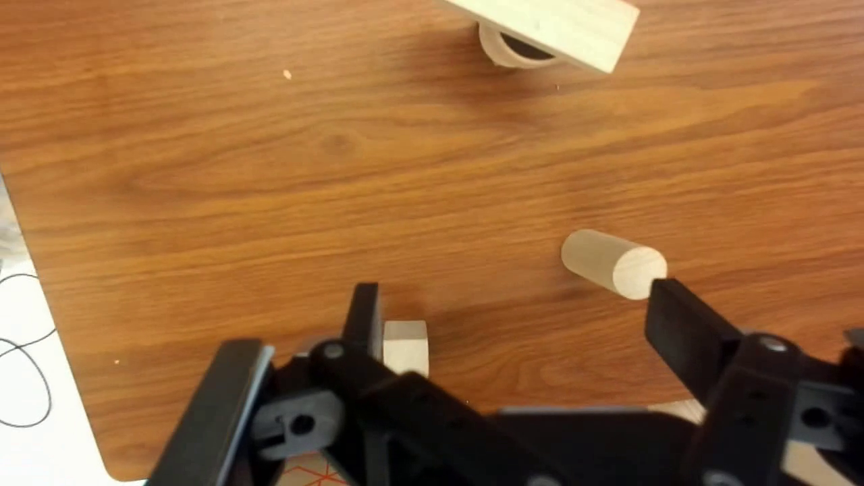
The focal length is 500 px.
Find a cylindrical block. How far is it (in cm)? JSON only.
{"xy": [601, 259], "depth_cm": 29.4}
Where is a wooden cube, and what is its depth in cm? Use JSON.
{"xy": [406, 350], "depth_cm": 31.5}
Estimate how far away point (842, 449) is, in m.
0.12
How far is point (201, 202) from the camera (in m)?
0.32
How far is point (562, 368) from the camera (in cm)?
36.5
